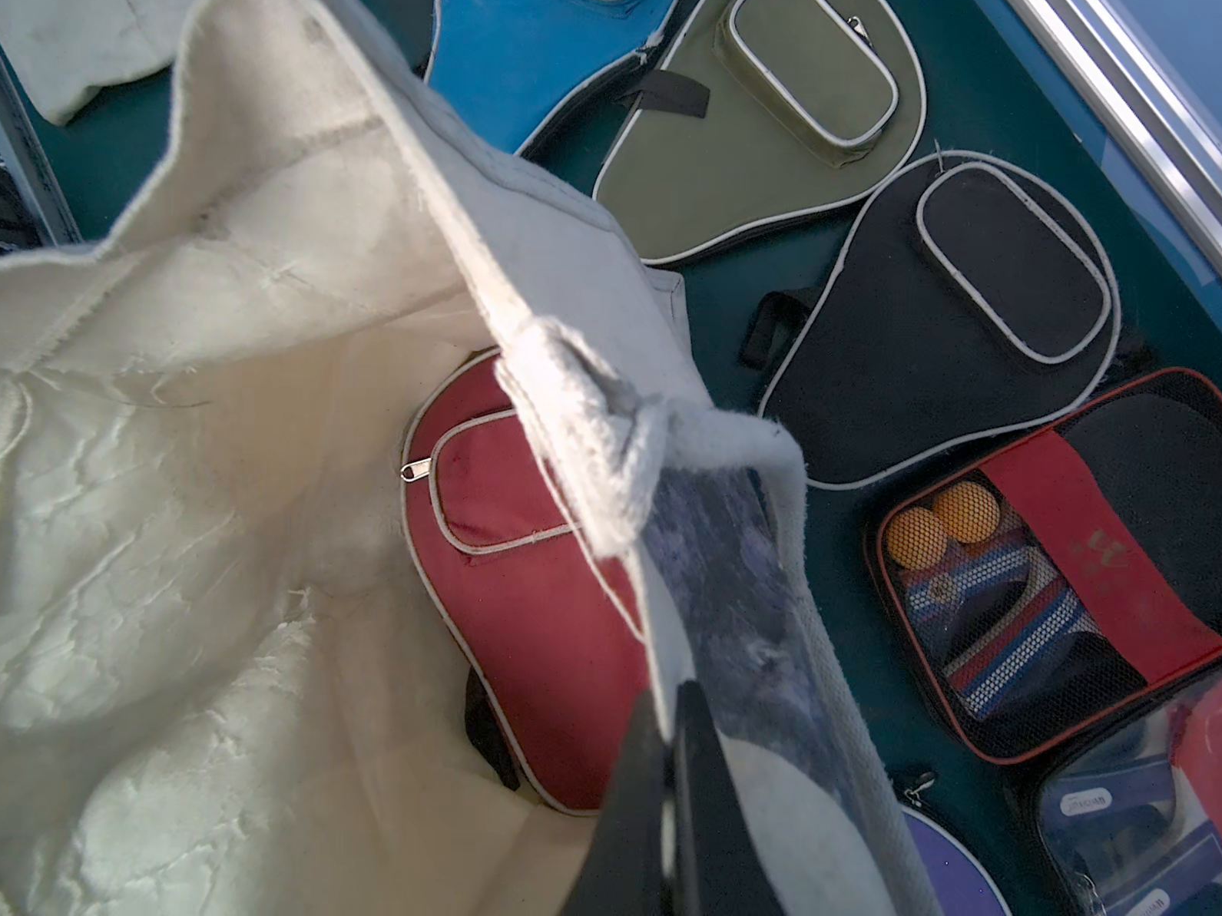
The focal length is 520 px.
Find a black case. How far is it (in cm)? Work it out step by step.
Pixel: (941, 330)
Endpoints: (784, 360), (1104, 248)
Size in pixels = √((1104 − 784)² + (360 − 248)²) = 339 px
Actual size ≈ 24.5 cm
Depth = focal length × actual size / size in pixels = 520 × 24.5 / 339 = 37.6 cm
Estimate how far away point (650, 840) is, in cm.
6.6
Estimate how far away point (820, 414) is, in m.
0.348
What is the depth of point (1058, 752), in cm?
32.9
